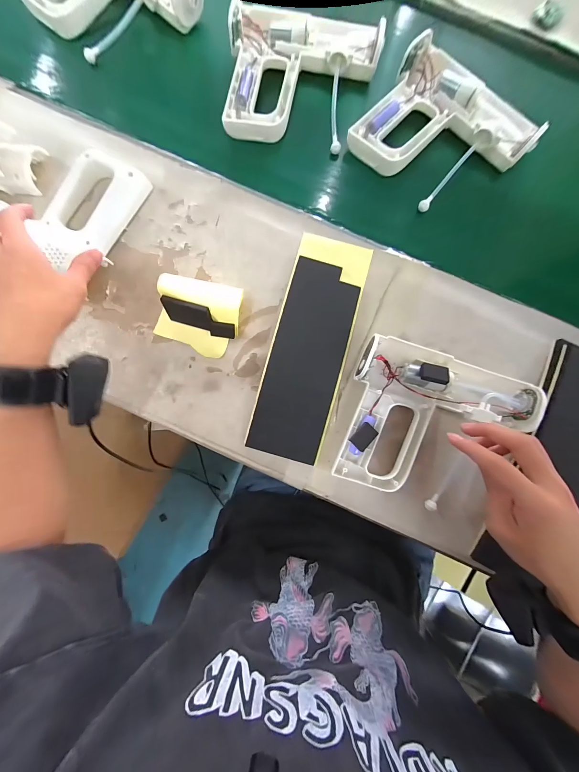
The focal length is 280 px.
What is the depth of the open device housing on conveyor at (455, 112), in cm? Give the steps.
Edges: (405, 50), (531, 151)
Actual size ≈ 22.2 cm
Apparent size = √((531 - 405)² + (151 - 50)²) = 161 px
Distance from the camera = focal length · actual size / apparent size = 280 · 22.2 / 161 = 38.6 cm
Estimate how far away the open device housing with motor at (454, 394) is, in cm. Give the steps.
Edges: (357, 366), (537, 426)
Actual size ≈ 23.3 cm
Apparent size = √((537 - 357)² + (426 - 366)²) = 190 px
Distance from the camera = focal length · actual size / apparent size = 280 · 23.3 / 190 = 34.3 cm
